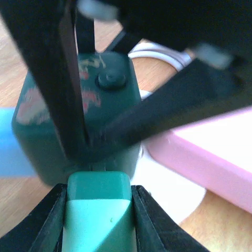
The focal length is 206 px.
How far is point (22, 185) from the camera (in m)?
0.163
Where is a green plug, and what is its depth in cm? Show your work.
Position in the image: (98, 194)
Edge pixels: (65, 211), (132, 211)
Size in the image = 132 − 65 = 67 px
Real size ≈ 2.5 cm
Depth = focal length × real size / size in the image = 206 × 2.5 / 67 = 7.7 cm
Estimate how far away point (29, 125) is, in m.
0.081
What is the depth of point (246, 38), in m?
0.031
